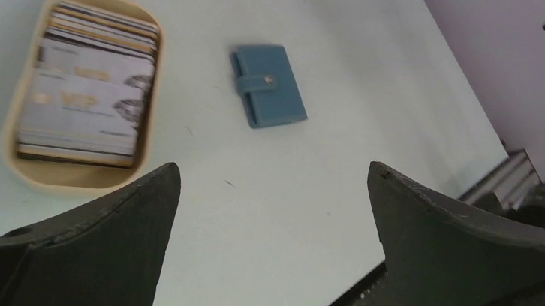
> tool tip to the tray near column 7, row 130, distance please
[m]
0.221
